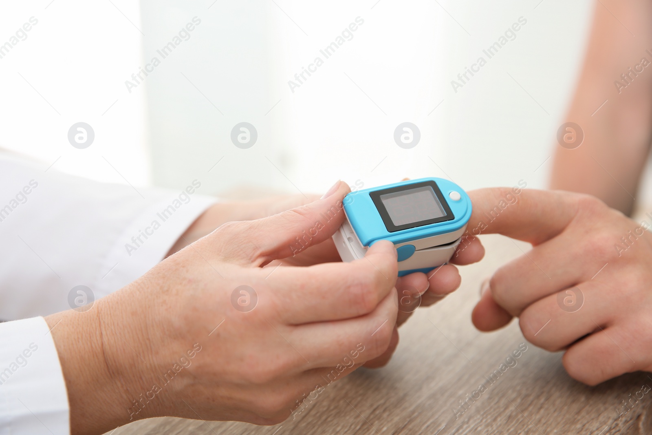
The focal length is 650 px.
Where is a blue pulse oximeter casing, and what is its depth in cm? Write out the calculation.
Pixel: (406, 222)
Edge pixels: (334, 234), (469, 216)
Size in pixels = √((469 - 334)² + (234 - 216)²) = 136 px
Physical size ≈ 5.6 cm
Distance from the camera = focal length × physical size / size in pixels = 650 × 5.6 / 136 = 26.8 cm
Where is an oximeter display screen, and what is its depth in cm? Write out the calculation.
Pixel: (411, 205)
Edge pixels: (373, 204), (450, 207)
Size in pixels = √((450 - 373)² + (207 - 204)²) = 77 px
Physical size ≈ 3.1 cm
Distance from the camera = focal length × physical size / size in pixels = 650 × 3.1 / 77 = 26.2 cm
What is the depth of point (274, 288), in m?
0.22
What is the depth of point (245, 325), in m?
0.22
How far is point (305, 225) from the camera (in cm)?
24.3
